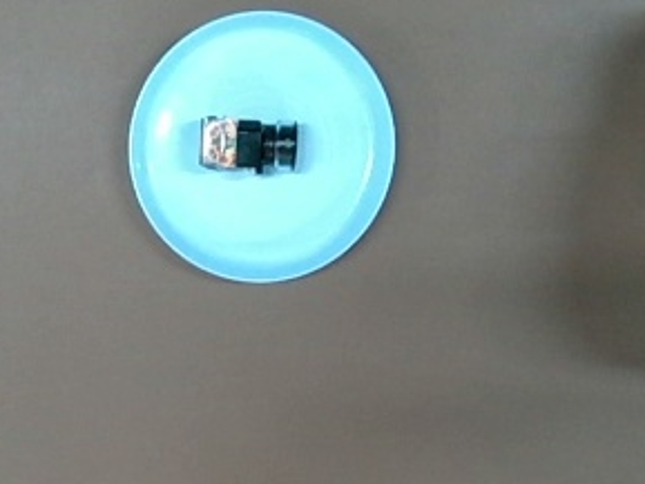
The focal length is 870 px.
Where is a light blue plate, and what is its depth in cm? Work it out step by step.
Position in the image: (255, 63)
Endpoints: (262, 12), (262, 282)
Size in the image = 282 - 12 = 270 px
Real size ≈ 18.6 cm
Distance from the camera = focal length * real size / size in the image = 870 * 18.6 / 270 = 59.9 cm
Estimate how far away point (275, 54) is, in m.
0.600
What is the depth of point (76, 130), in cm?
62.3
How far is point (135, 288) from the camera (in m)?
0.645
